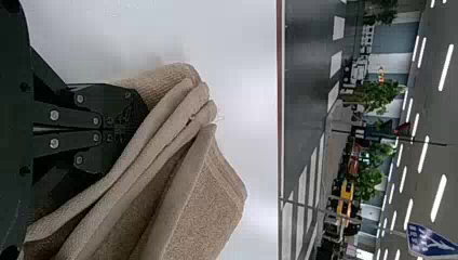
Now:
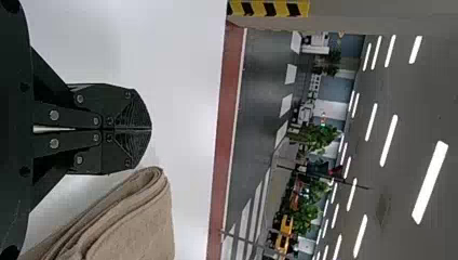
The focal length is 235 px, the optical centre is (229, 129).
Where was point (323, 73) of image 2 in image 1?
[377, 22]
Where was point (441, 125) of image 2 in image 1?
out of view
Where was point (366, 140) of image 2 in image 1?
[440, 89]
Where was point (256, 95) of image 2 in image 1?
[302, 58]
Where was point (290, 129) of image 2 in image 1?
[342, 90]
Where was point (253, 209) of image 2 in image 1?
[310, 176]
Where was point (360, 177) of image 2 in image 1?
[433, 133]
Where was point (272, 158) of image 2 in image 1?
[325, 123]
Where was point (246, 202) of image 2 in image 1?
[303, 168]
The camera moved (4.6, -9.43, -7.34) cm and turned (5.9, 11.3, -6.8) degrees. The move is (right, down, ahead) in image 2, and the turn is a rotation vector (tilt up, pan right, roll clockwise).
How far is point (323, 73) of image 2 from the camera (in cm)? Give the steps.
Same point in image 1: (377, 22)
Lens distortion: small
Corrected for the turn = (377, 22) rotated by (-5.9, -11.3, 6.8) degrees = (323, 72)
Disparity in y = 72 - 73 = -1 px, too small to triangulate
Estimated depth ~ 1314.3 cm
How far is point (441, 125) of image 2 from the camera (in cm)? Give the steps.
Same point in image 1: out of view, so can't triangulate
Estimated depth ~ 339.5 cm
